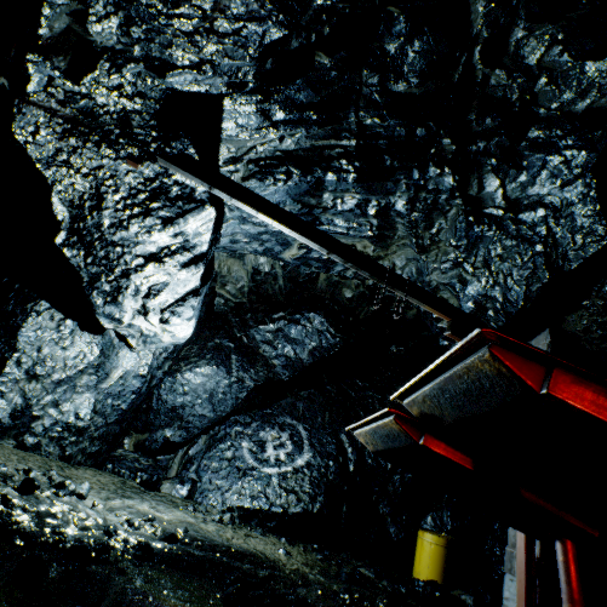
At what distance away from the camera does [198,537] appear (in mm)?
6098

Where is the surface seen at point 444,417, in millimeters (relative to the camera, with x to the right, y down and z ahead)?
(1036, 861, 2959)

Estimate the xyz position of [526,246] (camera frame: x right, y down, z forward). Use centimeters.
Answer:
(320, -80, 600)

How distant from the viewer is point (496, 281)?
21.6 feet

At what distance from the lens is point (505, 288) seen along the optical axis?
6421mm

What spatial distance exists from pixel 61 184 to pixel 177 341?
14.4ft

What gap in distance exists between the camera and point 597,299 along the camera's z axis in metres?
6.10

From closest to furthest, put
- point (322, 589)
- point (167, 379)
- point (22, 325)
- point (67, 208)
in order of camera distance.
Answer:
point (67, 208), point (322, 589), point (22, 325), point (167, 379)

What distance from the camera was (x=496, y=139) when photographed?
5.53m

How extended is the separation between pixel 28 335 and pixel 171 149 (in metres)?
5.26

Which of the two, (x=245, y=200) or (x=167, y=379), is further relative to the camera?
(x=167, y=379)

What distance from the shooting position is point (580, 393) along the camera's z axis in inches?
75.3

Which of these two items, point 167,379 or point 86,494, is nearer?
point 86,494

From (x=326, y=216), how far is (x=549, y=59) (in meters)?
3.46

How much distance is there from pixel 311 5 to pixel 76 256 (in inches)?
154

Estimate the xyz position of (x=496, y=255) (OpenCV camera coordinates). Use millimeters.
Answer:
(2982, -732, 6420)

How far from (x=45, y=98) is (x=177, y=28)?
137cm

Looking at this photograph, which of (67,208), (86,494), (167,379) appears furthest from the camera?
(167,379)

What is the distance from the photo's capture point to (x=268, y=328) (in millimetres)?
11563

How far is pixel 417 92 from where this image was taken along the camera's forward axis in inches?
205

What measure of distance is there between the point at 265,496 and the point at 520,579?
5721 millimetres

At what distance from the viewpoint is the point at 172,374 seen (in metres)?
10.1

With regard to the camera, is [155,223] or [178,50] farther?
[155,223]
